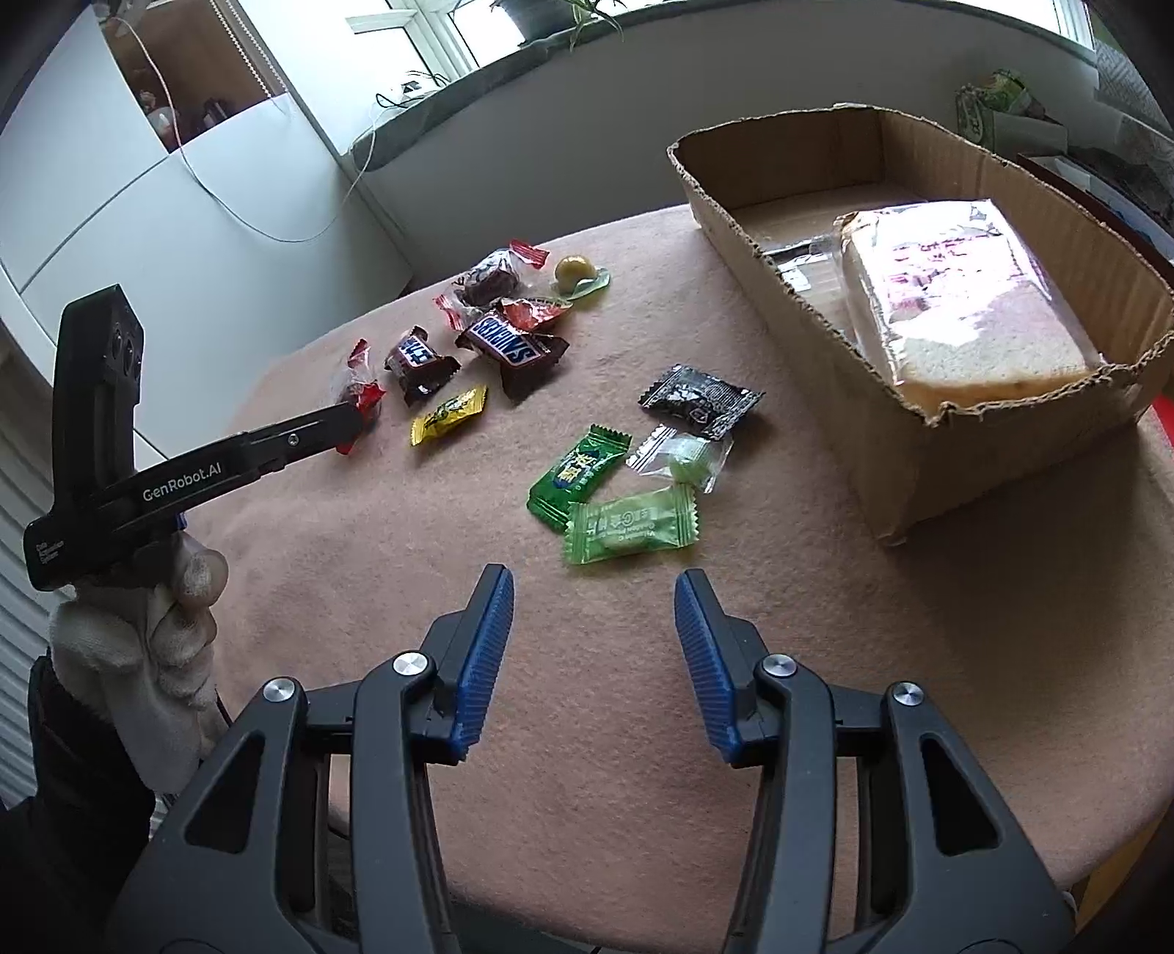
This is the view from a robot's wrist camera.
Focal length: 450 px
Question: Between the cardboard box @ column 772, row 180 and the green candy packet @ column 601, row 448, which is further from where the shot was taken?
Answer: The cardboard box

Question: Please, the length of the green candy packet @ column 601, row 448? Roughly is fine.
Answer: 0.05 metres

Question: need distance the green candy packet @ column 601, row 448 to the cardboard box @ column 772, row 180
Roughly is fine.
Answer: 0.23 metres

